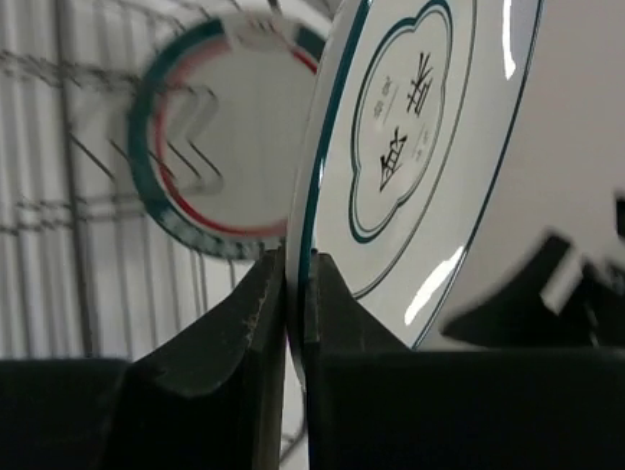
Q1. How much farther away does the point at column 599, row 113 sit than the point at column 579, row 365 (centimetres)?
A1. 90.7 centimeters

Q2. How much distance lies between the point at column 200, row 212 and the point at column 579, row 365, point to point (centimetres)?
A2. 42.9 centimeters

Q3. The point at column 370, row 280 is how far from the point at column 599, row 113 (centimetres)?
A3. 89.3 centimeters

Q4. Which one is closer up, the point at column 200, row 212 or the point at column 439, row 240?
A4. the point at column 439, row 240

